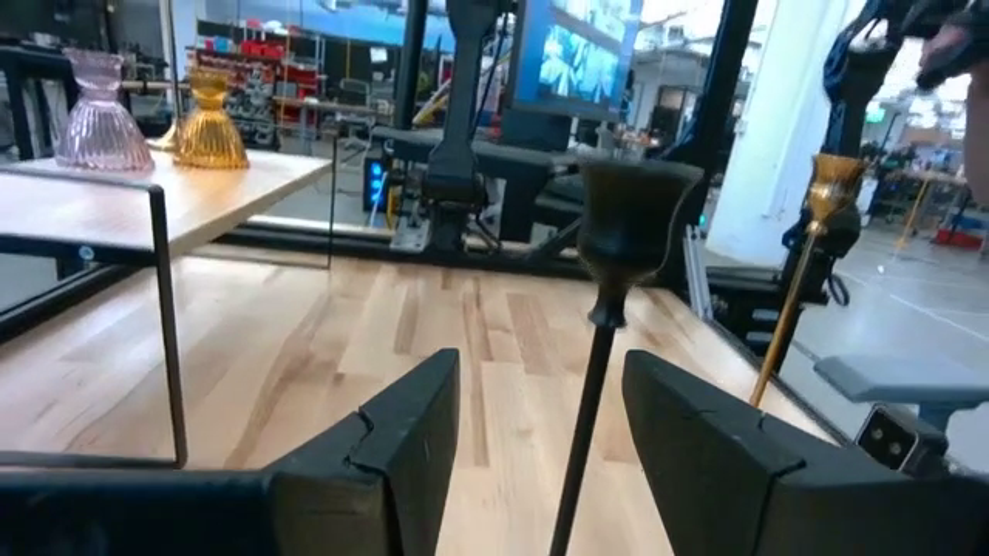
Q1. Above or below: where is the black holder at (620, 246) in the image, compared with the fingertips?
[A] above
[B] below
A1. [A]

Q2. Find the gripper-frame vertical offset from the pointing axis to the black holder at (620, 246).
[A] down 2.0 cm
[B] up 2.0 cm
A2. [B]

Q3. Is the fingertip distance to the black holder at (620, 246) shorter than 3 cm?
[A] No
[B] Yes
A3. [A]

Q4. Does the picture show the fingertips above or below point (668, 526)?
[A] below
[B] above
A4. [B]

